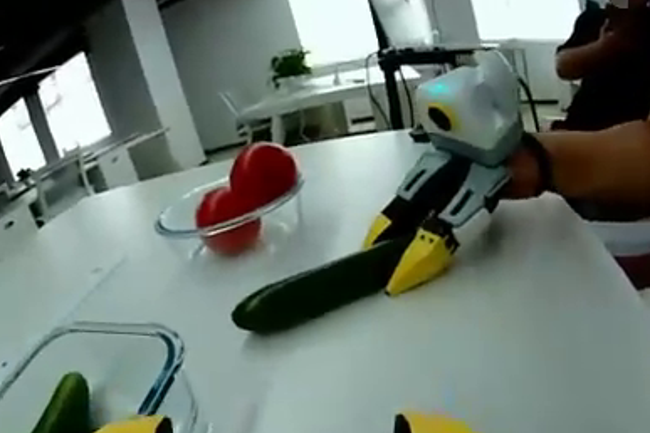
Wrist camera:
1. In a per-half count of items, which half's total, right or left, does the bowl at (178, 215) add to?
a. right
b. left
b.
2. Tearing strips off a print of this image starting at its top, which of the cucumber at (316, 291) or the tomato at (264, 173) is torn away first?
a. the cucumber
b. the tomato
b.
